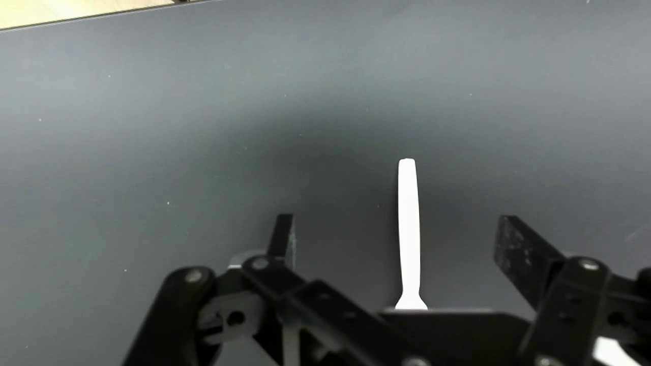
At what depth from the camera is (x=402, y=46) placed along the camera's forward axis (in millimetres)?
223

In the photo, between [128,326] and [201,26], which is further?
[128,326]

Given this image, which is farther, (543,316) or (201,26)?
(201,26)

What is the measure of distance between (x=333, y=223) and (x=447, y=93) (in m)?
0.109

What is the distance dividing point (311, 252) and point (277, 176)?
2.20 inches

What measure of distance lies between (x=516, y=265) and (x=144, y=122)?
0.212 m

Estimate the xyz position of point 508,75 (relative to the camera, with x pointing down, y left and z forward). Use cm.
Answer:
(-6.8, -11.2, 23.1)

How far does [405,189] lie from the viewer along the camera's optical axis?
24.2 centimetres

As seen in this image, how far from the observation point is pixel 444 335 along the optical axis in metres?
0.088

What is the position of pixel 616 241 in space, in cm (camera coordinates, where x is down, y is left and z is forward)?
(3.9, -20.1, 25.9)

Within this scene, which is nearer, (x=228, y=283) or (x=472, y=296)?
(x=228, y=283)

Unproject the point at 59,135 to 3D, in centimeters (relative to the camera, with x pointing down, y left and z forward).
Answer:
(-3.0, 16.1, 22.5)

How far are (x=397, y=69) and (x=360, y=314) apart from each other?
175 millimetres

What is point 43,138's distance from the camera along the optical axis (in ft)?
0.739

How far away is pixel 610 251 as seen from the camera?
0.855 ft

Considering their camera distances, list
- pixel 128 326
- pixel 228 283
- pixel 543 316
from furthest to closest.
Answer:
1. pixel 128 326
2. pixel 228 283
3. pixel 543 316

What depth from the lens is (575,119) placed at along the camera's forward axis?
239 millimetres

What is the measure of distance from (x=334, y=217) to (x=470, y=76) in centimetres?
12.2

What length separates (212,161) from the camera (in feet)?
0.765

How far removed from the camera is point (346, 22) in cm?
21.9

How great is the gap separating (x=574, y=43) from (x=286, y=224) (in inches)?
8.41

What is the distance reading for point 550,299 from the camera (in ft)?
0.302

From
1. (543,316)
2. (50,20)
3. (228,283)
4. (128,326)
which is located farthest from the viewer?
(128,326)
